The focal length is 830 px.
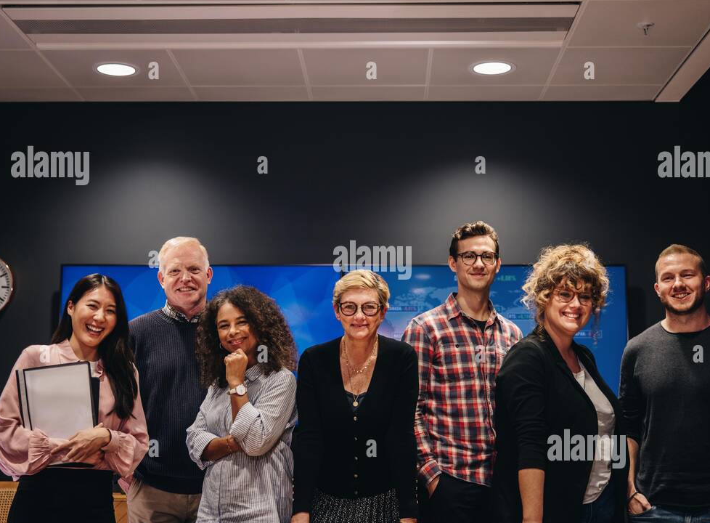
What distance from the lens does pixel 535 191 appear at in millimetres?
5042

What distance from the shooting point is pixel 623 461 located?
2590 millimetres

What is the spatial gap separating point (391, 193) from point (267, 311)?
223cm

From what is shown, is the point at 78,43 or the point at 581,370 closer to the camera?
the point at 581,370

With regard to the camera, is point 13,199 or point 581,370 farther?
point 13,199

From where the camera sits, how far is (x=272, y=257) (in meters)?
5.02

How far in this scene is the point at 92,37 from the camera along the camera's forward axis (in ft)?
14.0

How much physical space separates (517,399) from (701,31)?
8.28ft

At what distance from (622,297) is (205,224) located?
2529 mm

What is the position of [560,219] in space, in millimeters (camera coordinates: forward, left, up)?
(5009, -1250, 257)

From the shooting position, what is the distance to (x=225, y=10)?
402 centimetres

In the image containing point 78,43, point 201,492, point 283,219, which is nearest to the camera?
point 201,492

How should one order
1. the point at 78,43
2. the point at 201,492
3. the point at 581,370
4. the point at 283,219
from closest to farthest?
the point at 581,370 → the point at 201,492 → the point at 78,43 → the point at 283,219

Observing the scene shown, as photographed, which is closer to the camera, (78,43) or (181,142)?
(78,43)

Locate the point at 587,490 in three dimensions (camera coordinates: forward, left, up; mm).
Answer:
(2566, -734, -722)

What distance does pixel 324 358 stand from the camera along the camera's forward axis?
280 cm

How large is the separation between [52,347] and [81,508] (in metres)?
0.59

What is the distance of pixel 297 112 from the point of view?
5175 millimetres

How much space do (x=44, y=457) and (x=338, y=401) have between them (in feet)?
3.37

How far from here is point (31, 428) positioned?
287 centimetres

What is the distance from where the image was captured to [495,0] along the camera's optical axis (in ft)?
12.8

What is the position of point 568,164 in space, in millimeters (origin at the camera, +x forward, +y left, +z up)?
(5048, -1306, 591)

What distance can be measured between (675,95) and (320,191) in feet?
7.20
